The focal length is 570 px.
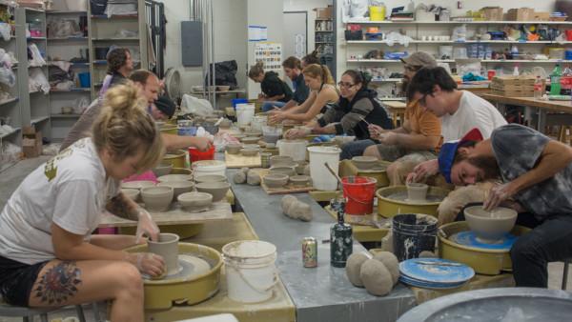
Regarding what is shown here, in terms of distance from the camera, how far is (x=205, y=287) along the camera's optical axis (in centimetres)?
187

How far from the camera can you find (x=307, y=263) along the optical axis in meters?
2.16

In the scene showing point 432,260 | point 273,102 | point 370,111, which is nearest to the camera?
point 432,260

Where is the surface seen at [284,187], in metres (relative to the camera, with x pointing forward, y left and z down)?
(3.32, 0.01, 0.15)

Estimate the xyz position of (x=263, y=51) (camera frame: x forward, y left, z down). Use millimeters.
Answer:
(9547, 376, -1834)

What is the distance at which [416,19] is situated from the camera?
10.6 m

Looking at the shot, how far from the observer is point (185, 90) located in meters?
10.7

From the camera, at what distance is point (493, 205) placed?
235 centimetres

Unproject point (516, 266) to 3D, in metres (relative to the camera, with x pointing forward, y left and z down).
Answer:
(2.10, -0.85, 0.39)

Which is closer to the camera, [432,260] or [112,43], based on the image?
[432,260]

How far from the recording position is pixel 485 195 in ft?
8.45

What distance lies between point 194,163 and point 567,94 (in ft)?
18.5

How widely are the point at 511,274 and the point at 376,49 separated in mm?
9216

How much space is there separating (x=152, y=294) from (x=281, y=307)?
42cm

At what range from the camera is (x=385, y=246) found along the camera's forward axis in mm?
2338

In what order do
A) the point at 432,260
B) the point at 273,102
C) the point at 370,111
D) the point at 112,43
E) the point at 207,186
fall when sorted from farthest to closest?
the point at 112,43, the point at 273,102, the point at 370,111, the point at 207,186, the point at 432,260

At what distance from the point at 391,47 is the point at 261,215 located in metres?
8.77

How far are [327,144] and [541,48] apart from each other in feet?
28.2

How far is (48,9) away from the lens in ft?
29.2

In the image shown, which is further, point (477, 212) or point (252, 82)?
point (252, 82)

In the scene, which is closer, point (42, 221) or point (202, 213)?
point (42, 221)

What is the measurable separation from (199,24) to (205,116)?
4548 millimetres

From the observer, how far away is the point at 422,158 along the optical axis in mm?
3529
